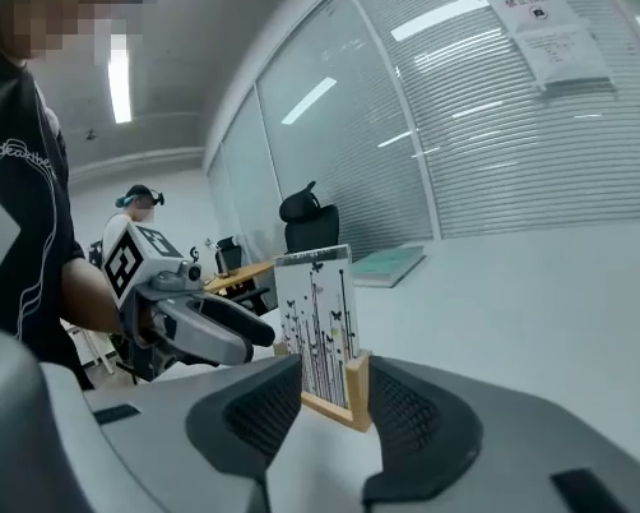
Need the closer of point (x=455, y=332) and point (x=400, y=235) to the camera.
point (x=455, y=332)
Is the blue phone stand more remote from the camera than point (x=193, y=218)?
The camera can't see the blue phone stand from here.
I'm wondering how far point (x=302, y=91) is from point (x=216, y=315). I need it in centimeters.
about 143.2cm
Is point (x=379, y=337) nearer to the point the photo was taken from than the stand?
no
